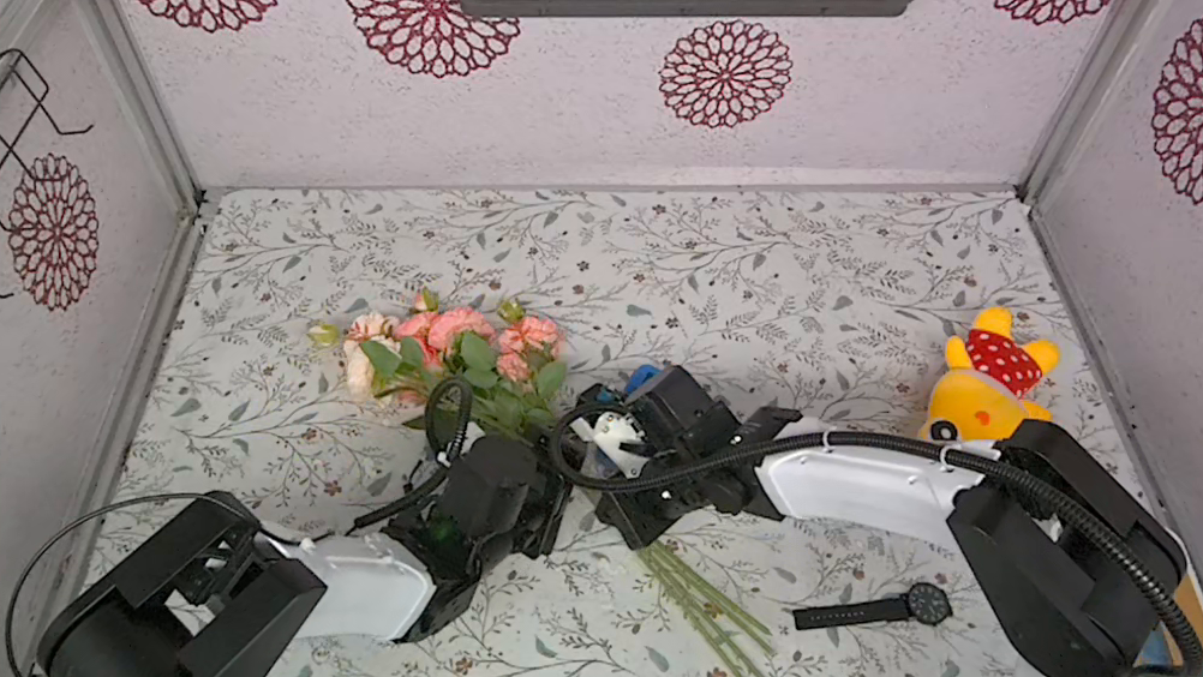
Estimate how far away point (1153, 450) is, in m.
1.037
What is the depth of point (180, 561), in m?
0.486
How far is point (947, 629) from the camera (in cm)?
86.3
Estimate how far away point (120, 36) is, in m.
1.053
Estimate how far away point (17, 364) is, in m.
0.918
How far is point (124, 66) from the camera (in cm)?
108.0
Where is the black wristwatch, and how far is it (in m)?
(926, 603), 0.872 m
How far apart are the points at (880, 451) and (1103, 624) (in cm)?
15.4
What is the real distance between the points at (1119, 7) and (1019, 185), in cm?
28.5
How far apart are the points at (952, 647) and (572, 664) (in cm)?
36.5
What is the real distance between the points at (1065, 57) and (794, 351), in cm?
51.3
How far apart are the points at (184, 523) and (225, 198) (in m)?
0.827
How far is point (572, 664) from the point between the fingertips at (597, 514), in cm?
14.3
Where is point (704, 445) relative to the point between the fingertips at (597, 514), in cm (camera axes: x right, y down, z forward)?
8.3, -10.3, -17.6
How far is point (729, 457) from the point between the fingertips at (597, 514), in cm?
26.8
